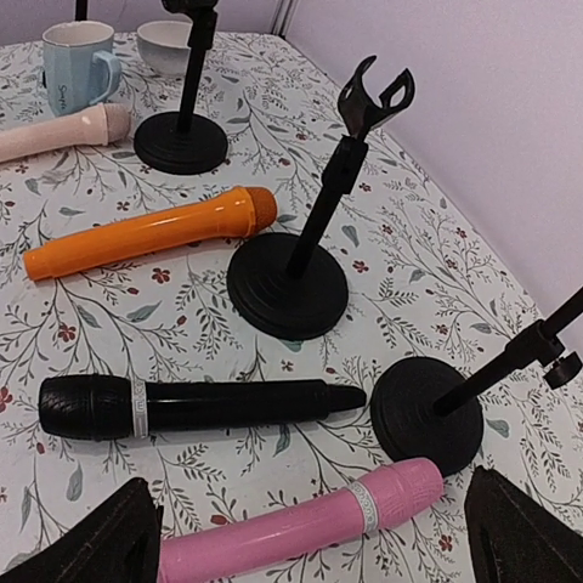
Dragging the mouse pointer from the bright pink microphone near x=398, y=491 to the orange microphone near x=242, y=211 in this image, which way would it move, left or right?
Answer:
left
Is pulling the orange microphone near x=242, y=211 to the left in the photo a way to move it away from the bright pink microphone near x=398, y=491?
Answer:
yes
